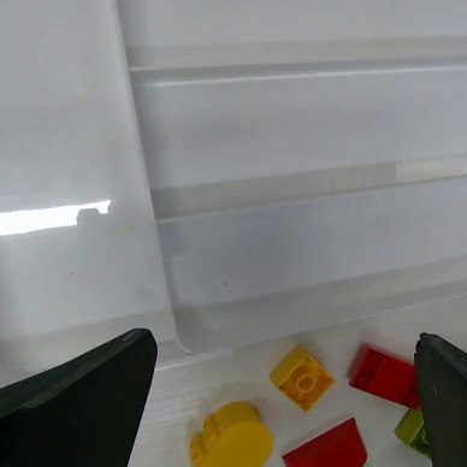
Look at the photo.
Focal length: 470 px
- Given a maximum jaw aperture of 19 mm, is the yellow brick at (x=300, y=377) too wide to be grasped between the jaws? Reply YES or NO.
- YES.
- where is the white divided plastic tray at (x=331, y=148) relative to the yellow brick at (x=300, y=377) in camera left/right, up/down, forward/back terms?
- 21 mm to the right, 156 mm up and 5 mm back.
